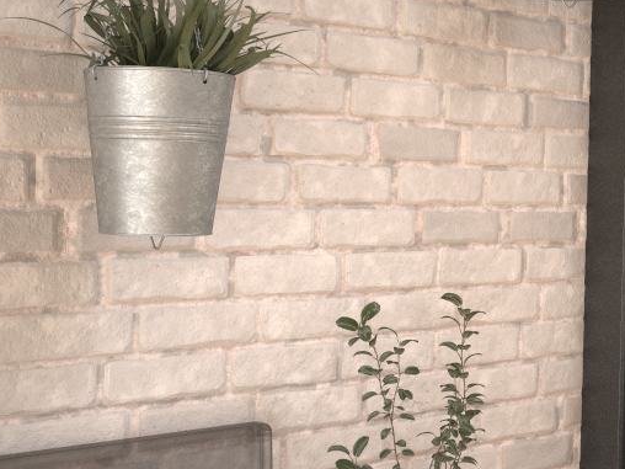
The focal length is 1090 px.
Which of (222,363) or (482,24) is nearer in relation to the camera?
(222,363)

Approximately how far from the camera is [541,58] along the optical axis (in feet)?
6.52

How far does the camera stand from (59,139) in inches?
59.7

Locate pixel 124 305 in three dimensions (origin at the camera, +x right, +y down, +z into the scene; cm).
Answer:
(-26, 10, 158)

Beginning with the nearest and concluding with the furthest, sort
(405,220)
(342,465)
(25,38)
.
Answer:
(25,38)
(342,465)
(405,220)

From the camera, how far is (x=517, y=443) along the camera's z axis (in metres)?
2.01

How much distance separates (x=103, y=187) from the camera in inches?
53.4

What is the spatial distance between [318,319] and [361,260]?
122 mm

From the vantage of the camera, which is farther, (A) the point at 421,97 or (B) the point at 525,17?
(B) the point at 525,17

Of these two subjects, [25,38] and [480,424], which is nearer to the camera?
[25,38]

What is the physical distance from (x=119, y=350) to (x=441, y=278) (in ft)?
1.92

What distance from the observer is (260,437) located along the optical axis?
5.58ft

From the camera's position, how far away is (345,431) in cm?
180

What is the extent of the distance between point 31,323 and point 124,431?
0.21 meters

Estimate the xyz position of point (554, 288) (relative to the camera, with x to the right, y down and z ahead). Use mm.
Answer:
(457, 103, 2037)

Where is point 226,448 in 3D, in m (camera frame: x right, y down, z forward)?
(-0.12, 0.32, 1.67)

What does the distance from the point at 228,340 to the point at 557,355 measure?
71 centimetres

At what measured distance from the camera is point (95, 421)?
1.57 meters

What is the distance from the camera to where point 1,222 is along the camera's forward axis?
4.87 ft

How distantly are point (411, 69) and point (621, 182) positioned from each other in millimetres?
482

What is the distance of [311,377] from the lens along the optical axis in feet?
5.77

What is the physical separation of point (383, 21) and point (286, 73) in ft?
0.68

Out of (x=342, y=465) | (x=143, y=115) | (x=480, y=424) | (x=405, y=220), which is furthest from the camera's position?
(x=480, y=424)
